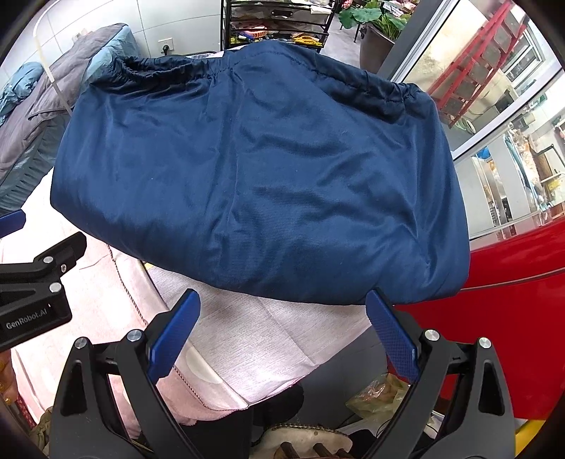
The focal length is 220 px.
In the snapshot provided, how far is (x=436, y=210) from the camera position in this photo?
0.672 feet

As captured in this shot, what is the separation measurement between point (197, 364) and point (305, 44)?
911 millimetres

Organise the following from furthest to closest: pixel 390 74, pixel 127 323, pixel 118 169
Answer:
pixel 390 74 → pixel 127 323 → pixel 118 169

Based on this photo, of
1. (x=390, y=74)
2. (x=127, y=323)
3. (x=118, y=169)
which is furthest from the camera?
(x=390, y=74)

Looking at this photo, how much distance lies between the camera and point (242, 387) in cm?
27.5

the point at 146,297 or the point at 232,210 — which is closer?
the point at 232,210

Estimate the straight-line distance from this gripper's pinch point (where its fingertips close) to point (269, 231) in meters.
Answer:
0.062

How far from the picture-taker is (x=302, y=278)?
7.51 inches

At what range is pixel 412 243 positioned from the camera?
205 millimetres

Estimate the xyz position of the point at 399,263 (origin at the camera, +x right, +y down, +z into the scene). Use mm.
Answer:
(119, 35, 195)

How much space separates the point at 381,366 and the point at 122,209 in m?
1.427

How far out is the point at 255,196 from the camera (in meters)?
0.181

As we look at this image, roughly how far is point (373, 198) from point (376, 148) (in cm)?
5.3

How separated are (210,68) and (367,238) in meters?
0.268

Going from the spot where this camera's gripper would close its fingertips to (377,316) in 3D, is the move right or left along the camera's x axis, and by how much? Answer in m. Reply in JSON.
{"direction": "right", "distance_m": 0.047}

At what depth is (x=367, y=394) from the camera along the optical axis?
90.3 cm

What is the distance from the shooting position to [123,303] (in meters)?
0.284

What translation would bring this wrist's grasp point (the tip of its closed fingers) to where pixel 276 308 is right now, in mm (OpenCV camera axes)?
(-10, 83, 183)

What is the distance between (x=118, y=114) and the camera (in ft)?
0.647

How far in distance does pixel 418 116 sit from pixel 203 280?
0.319 metres

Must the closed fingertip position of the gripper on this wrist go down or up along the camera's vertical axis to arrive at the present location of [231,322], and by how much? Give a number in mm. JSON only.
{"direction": "down", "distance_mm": 105}

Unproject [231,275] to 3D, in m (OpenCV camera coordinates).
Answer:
(-0.046, 0.042, 0.190)

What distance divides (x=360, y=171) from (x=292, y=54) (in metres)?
0.150

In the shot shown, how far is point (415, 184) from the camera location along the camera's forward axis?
21.6 cm

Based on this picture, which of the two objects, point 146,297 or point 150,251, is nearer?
point 150,251

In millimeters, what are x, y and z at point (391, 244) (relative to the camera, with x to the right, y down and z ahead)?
(109, 16, 198)

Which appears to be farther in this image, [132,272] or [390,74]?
[390,74]
